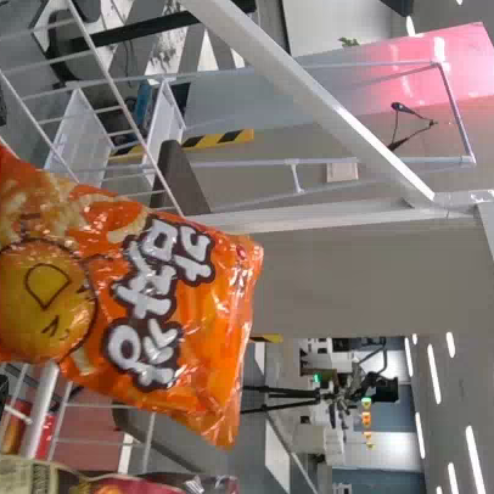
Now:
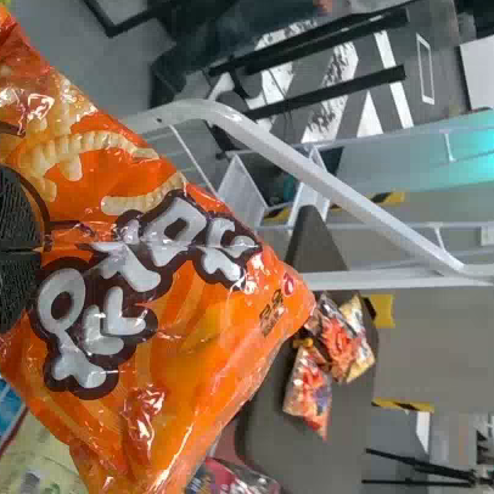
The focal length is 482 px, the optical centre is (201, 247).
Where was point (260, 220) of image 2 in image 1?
[107, 161]
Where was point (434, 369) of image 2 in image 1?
[285, 302]
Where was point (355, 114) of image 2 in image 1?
[195, 50]
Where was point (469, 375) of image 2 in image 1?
[314, 304]
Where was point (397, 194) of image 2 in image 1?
[247, 132]
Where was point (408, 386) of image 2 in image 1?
[260, 320]
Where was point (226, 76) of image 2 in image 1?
out of view
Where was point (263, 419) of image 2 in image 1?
hidden
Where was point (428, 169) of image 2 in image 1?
[276, 107]
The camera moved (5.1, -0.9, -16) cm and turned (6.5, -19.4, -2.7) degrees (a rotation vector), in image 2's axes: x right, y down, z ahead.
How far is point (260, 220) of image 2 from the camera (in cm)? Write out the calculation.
In image 1: (107, 161)
Lens distortion: small
With the camera's turn undone = (107, 161) rotated by (-6.5, 19.4, 2.7) degrees = (275, 217)
Disparity in x = 275 - 260 = 15 px
Pixels from centre = 275 - 201 = 74 px
Depth = (focal length · move right - pixels from centre · move ahead) / disparity = (482 · 5.1 - 74 · (-16)) / 15 = (2458.2 - (-1184)) / 15 = 3642.2 / 15 = 242.8 cm
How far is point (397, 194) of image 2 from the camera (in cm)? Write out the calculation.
In image 1: (247, 132)
Lens distortion: small
With the camera's turn undone = (247, 132) rotated by (-6.5, 19.4, 2.7) degrees = (426, 187)
Disparity in x = 426 - 397 = 29 px
Pixels from centre = 426 - 201 = 225 px
Depth = (focal length · move right - pixels from centre · move ahead) / disparity = (482 · 5.1 - 225 · (-16)) / 29 = (2458.2 - (-3600)) / 29 = 6058.2 / 29 = 208.9 cm
